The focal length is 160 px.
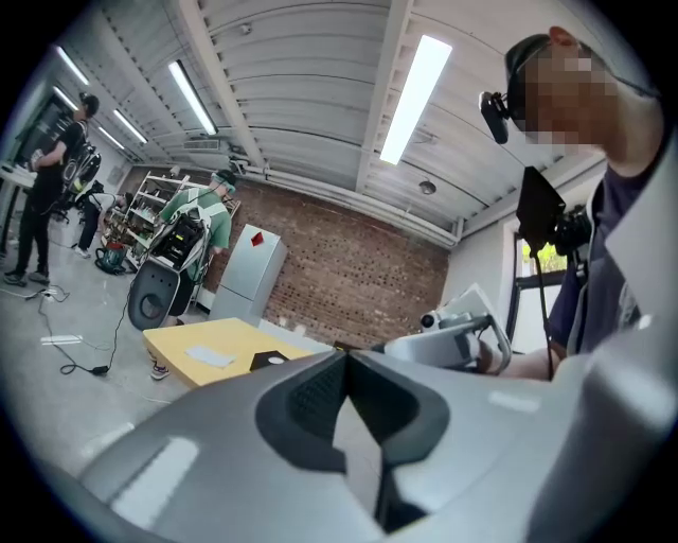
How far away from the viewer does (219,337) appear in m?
0.552

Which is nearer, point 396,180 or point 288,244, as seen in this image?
point 396,180

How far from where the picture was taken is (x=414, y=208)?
2446mm

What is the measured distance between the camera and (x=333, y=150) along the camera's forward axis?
1.891 metres

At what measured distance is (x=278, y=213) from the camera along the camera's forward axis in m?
2.493

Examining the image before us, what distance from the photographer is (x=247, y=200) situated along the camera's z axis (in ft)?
8.222

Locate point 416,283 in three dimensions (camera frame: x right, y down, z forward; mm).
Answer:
(1168, 194, 2440)

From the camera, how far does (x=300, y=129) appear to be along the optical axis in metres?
1.660

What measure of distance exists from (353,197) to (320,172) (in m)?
0.820

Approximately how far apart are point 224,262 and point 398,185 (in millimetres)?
3039

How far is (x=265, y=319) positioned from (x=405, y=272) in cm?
229.6

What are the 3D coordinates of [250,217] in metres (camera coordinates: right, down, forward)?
(-1.623, -0.932, 2.460)

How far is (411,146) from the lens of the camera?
145.1cm

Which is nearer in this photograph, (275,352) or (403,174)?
(275,352)

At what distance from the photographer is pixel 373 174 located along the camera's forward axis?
6.834 feet

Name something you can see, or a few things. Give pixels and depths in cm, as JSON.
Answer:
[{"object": "box", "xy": [272, 360], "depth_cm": 47.8}]

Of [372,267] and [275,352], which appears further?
[372,267]

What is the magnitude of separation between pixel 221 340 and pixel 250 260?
142.4cm
